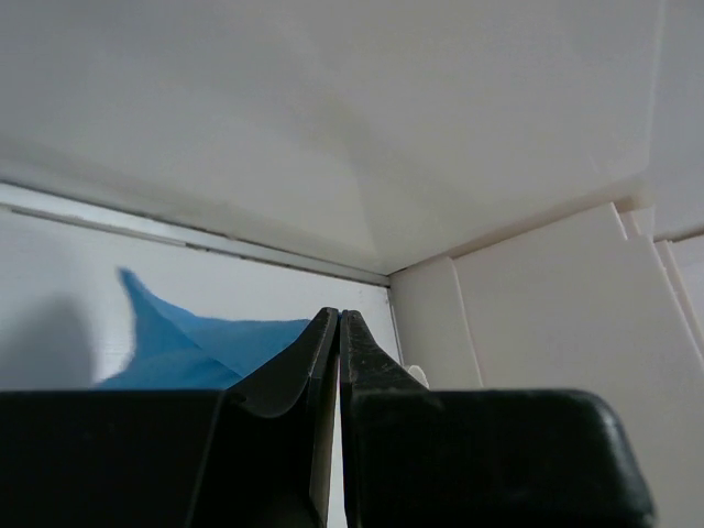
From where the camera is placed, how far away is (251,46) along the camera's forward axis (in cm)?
31.6

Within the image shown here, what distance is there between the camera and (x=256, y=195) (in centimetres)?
53.7

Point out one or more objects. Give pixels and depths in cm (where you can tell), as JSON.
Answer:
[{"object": "off-white cardboard side panel", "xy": [528, 308], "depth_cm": 86.1}, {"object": "plain white back wall", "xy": [330, 100], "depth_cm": 39.3}, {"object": "matte white flat tabletop", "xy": [66, 248], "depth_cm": 43.0}, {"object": "bright blue cloth", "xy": [187, 347]}]

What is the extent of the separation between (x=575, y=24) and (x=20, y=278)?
0.545 metres

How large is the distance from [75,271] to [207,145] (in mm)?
185

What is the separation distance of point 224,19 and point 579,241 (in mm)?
750

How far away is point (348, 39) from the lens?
0.327m

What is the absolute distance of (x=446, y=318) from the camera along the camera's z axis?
957 millimetres

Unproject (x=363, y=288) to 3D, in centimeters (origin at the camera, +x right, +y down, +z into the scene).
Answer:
(1.7, 3.8, 89.5)

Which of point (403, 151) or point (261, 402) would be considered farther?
point (403, 151)

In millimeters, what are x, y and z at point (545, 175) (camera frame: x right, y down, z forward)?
(295, -147, 664)

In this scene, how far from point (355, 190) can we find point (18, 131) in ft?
1.183

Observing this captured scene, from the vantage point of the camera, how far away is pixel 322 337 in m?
0.113

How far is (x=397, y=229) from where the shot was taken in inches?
29.64

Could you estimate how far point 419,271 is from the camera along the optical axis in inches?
39.72

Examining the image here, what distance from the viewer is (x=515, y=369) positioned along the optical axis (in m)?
0.861

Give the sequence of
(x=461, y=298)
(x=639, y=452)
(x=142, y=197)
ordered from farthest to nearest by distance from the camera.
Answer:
(x=461, y=298), (x=639, y=452), (x=142, y=197)

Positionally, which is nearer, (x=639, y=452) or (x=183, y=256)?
(x=183, y=256)
